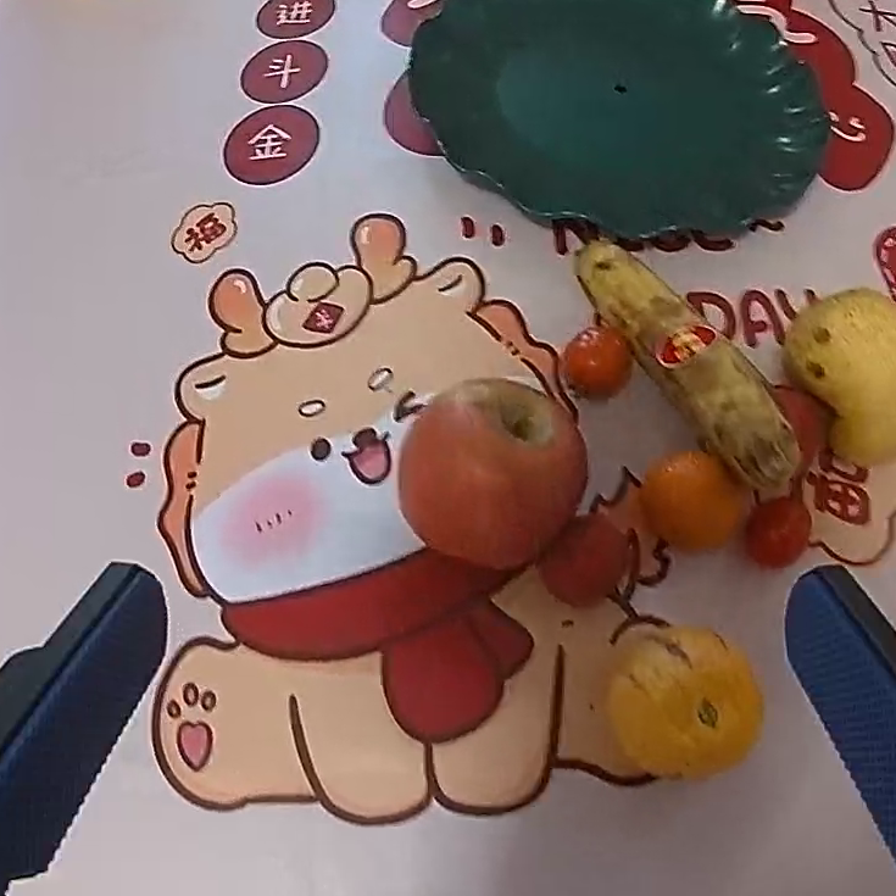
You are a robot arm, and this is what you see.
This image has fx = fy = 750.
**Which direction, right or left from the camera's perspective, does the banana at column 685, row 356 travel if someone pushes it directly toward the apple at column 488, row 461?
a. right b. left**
b

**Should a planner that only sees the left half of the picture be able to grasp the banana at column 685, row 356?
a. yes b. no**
b

